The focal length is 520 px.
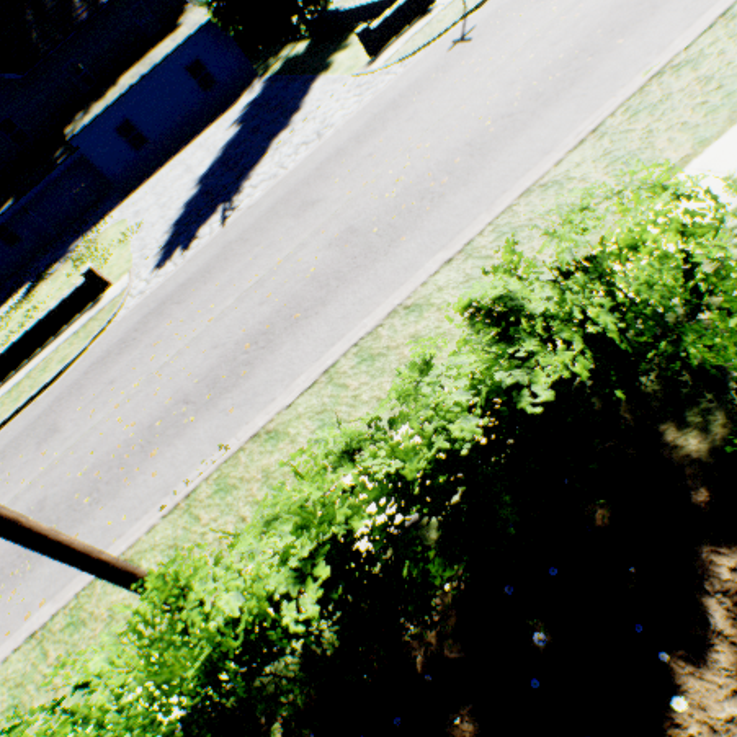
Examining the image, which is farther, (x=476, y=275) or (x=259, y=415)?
(x=259, y=415)

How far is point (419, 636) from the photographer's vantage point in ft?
14.9

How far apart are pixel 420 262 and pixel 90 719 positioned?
672 cm

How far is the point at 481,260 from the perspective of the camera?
23.6ft

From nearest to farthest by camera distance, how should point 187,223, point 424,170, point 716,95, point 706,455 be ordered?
point 706,455, point 716,95, point 424,170, point 187,223

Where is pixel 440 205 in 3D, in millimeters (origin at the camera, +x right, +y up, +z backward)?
(1269, 2856, -9029)

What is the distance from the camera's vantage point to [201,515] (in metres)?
7.22

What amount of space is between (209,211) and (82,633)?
43.0 feet

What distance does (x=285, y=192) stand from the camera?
1409cm

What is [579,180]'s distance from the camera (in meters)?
7.07

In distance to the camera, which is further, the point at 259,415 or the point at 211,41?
the point at 211,41

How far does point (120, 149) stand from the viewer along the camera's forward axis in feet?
94.8

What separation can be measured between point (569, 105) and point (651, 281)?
6.83 m

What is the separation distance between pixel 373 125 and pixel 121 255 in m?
11.8

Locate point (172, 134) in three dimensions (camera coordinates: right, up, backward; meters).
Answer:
(-10.90, 13.08, -29.52)

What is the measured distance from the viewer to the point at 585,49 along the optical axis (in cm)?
957

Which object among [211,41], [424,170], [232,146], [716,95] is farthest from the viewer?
[211,41]

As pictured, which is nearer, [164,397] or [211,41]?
[164,397]

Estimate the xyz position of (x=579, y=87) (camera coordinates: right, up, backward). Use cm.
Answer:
(368, 489, -886)

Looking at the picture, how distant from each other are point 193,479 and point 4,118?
32776 millimetres

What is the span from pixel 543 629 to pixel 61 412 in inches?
500

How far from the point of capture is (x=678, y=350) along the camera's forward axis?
3.71m

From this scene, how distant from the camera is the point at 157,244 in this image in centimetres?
1825
